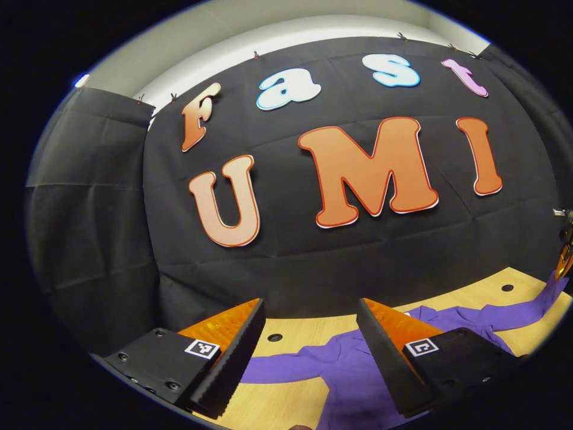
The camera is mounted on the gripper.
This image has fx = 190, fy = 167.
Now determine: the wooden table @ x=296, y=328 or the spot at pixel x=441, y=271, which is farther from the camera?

The wooden table @ x=296, y=328, it's more distant.

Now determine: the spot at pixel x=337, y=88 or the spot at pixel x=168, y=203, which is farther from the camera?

The spot at pixel x=168, y=203, it's more distant.

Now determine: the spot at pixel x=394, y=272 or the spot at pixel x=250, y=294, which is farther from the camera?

The spot at pixel x=250, y=294, it's more distant.

